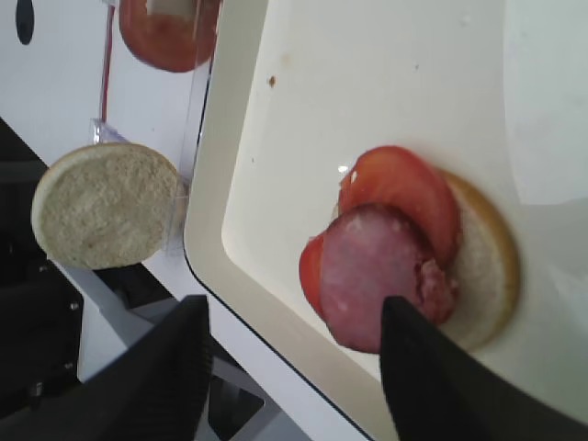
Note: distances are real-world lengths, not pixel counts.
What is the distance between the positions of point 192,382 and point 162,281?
278 millimetres

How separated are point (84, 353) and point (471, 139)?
15.64 inches

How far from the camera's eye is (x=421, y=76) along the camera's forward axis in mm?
191

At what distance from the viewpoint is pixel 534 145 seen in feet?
0.539

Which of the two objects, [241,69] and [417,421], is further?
[241,69]

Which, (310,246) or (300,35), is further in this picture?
(300,35)

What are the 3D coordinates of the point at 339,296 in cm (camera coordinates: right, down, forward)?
(1.8, 3.8, 19.0)

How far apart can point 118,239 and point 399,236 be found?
8.09 inches

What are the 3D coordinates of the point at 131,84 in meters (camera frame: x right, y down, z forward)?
(-0.132, -0.098, 0.362)

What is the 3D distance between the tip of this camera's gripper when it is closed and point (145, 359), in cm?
4.5

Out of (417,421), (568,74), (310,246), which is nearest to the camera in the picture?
(417,421)

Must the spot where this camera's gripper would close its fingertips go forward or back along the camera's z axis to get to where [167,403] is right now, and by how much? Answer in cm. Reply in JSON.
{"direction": "back", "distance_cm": 3.2}

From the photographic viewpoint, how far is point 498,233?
0.551 ft

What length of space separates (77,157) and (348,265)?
0.178 meters

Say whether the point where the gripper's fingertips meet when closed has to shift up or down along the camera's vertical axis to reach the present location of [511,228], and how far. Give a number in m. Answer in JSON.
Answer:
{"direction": "up", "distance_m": 0.025}

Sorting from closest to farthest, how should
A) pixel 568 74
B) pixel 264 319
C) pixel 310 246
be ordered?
pixel 568 74 → pixel 310 246 → pixel 264 319

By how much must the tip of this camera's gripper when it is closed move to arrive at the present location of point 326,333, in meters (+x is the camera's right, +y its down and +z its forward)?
(0.017, 0.037, 0.128)

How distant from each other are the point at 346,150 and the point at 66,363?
1.179 feet

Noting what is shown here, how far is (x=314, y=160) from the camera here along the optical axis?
237 millimetres

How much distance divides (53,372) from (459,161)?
0.415 meters

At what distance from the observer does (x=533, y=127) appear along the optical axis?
0.164 metres

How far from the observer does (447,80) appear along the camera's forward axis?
184mm

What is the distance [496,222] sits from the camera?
0.557 feet

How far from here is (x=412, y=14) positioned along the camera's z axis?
0.191m

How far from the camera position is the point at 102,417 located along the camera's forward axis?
6.7 centimetres

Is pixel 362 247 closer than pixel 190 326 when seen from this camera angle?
No

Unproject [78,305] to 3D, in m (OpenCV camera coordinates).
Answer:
(-0.197, 0.089, 0.408)
